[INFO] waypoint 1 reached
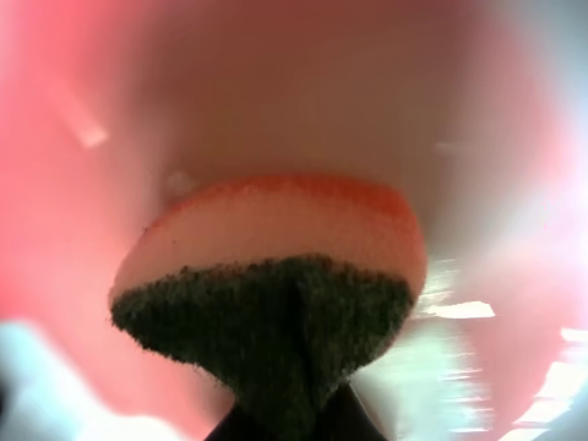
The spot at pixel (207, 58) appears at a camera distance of 0.072 metres.
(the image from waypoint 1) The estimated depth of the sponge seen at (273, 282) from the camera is 0.070 metres.
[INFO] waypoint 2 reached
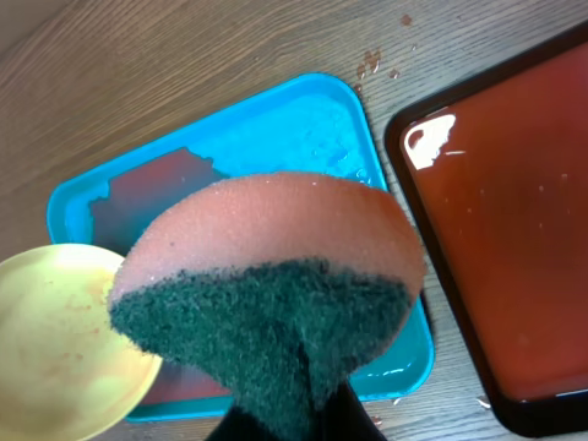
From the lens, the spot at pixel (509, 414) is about 0.330 metres away.
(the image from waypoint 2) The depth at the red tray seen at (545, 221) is 0.308 metres.
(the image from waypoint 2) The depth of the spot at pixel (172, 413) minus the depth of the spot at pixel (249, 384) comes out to 0.406 metres.
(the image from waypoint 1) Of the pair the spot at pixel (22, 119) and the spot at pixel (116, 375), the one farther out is the spot at pixel (116, 375).
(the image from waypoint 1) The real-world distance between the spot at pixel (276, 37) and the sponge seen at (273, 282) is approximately 0.043 metres.
